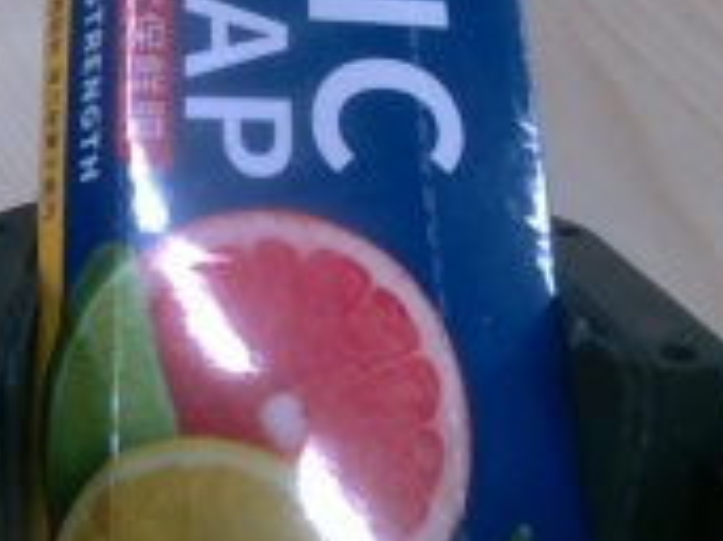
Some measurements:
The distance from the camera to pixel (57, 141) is 71 mm.
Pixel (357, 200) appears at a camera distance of 71 mm.
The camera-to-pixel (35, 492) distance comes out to 67 mm.
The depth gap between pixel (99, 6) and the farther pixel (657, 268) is 112 mm.
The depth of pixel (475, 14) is 79 mm.
